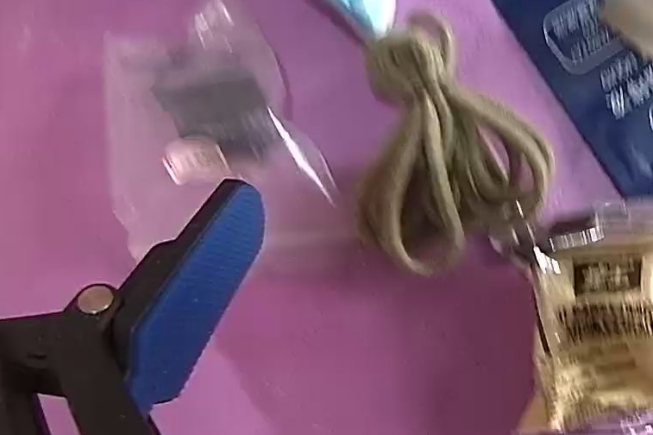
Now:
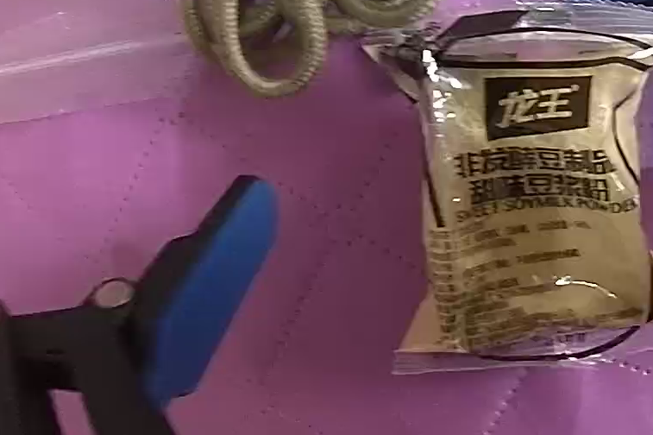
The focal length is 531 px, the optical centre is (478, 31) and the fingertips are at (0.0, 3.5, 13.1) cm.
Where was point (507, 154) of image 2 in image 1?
[589, 307]
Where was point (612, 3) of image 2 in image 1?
out of view
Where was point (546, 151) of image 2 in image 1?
[613, 304]
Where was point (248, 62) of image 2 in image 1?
[409, 255]
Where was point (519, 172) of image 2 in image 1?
[597, 318]
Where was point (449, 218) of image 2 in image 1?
[553, 348]
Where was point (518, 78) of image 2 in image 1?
[594, 257]
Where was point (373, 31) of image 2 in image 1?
[494, 230]
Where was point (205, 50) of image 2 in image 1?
[374, 245]
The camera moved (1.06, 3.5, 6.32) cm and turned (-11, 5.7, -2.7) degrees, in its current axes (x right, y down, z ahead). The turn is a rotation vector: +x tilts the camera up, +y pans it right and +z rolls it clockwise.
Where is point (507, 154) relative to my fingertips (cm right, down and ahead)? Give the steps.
Match in image 1: (589, 307)
Lens distortion: too large to triangulate
Depth by eye ≈ 11.3 cm
Right of the camera = (x - centre x) * depth / focal length = (507 - 478) * 11.3 / 531 = 0.6 cm
Down from the camera = (y - centre y) * depth / focal length = (154 - 31) * 11.3 / 531 = 2.6 cm
Offset = (right, down, depth) - fingertips = (0.6, 2.6, 11.3) - (0.0, 3.5, 13.1) = (0.6, -0.9, -1.8) cm
Between the fingers? maybe
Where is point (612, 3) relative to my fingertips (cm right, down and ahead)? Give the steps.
Match in image 1: out of view, so can't triangulate
Depth by eye ≈ 13.0 cm
Right of the camera = (x - centre x) * depth / focal length = (612 - 478) * 13.0 / 531 = 3.3 cm
Down from the camera = (y - centre y) * depth / focal length = (3 - 31) * 13.0 / 531 = -0.7 cm
Offset = (right, down, depth) - fingertips = (3.3, -0.7, 13.0) - (0.0, 3.5, 13.1) = (3.3, -4.2, -0.1) cm
Between the fingers? no
